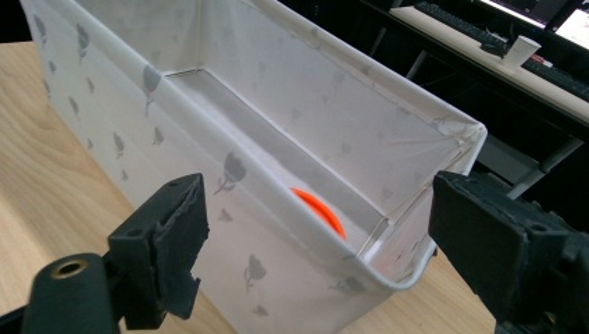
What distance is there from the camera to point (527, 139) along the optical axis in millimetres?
1478

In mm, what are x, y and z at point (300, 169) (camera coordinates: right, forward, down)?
(11, 477, 4)

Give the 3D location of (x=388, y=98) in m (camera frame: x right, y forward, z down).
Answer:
(0.124, 0.397, -0.090)

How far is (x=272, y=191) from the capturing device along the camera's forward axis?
0.575ft

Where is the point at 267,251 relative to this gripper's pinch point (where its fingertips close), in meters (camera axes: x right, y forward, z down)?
(-0.026, 0.087, 0.049)

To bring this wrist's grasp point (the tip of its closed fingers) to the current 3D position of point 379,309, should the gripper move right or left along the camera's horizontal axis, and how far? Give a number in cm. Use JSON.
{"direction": "right", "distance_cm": 9.2}

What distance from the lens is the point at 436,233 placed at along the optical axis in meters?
0.091

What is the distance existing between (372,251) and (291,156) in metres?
0.191

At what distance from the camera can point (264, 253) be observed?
0.202 m

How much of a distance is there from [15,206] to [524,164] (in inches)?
71.60

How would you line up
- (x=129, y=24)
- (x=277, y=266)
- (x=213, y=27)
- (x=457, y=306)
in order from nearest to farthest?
(x=277, y=266)
(x=457, y=306)
(x=129, y=24)
(x=213, y=27)

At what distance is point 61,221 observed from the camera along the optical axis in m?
0.310

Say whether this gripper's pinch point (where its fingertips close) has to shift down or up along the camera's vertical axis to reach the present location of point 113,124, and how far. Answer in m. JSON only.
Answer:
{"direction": "up", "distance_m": 0.046}

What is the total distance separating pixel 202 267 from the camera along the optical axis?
278 millimetres

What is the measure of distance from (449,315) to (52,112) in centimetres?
58.3

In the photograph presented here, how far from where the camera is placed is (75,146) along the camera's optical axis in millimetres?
378

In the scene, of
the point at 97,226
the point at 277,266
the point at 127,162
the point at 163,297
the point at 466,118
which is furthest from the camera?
the point at 466,118

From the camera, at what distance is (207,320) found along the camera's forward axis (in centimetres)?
28.9

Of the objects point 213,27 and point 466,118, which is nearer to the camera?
point 466,118

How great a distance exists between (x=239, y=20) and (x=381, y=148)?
30.8cm

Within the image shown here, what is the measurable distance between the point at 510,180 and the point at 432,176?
1460mm

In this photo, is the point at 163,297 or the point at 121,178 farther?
the point at 121,178

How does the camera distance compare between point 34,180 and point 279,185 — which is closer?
point 279,185

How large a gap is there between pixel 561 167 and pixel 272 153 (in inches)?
81.72

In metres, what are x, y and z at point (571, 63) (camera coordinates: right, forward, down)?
(1.121, 1.213, -0.417)

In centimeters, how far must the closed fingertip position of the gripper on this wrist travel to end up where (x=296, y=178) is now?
34.7

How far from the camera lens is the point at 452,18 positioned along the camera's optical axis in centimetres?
129.5
